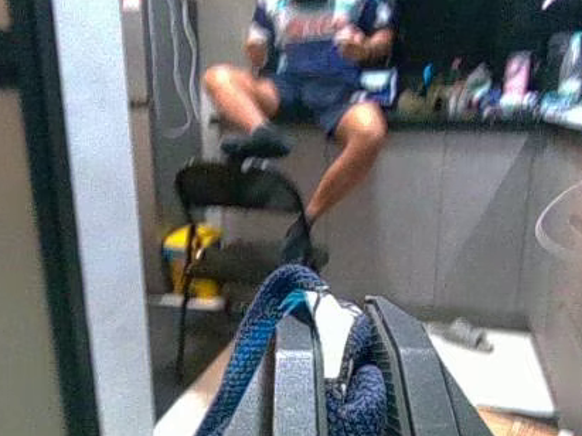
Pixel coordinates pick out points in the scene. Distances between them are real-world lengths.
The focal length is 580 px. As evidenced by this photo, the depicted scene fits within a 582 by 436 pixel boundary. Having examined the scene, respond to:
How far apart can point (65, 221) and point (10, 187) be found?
107mm

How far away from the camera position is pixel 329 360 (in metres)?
0.091

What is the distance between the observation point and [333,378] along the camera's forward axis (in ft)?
0.289

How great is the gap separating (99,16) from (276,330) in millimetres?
1078

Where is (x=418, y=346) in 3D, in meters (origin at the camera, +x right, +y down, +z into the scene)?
(0.020, 0.020, 0.091)

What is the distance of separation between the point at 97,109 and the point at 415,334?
1051mm

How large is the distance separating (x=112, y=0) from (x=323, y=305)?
1114 millimetres

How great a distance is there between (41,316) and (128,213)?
0.280 meters

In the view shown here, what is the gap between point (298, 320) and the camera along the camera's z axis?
9.7cm

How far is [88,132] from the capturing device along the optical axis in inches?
40.64

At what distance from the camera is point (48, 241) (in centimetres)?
97.0

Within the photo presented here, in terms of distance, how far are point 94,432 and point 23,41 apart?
707 mm

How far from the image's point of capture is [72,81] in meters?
0.983

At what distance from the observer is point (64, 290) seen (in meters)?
0.995

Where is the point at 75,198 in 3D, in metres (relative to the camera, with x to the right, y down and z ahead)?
(-0.378, -0.033, 1.002)

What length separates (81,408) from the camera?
104.5 centimetres

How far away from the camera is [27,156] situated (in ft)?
3.052

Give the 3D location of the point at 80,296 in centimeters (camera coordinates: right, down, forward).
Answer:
(-37.9, 14.2, 101.9)
